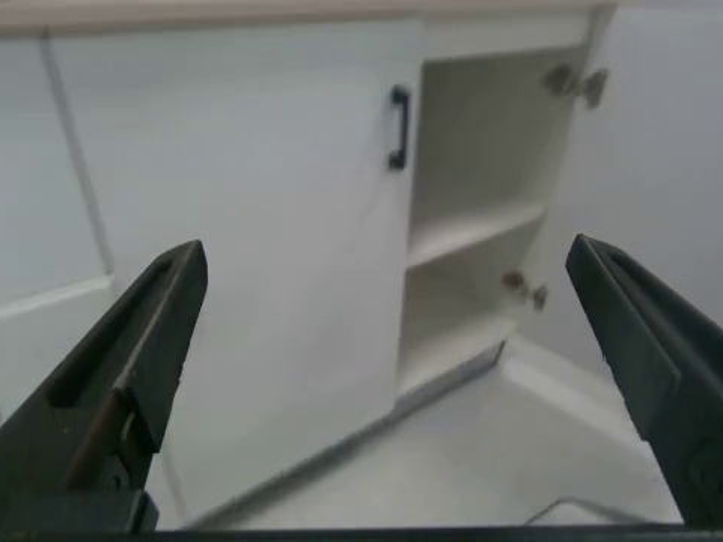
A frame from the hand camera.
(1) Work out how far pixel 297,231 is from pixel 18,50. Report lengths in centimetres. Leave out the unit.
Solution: 31.8
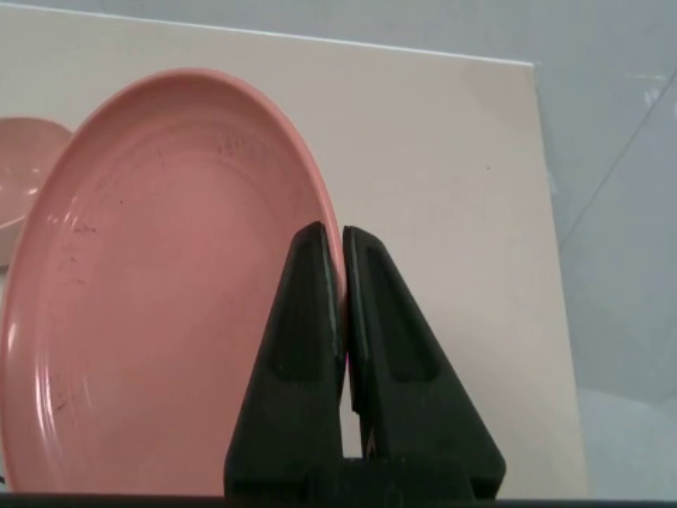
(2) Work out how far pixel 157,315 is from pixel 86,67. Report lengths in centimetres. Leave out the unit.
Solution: 59.5
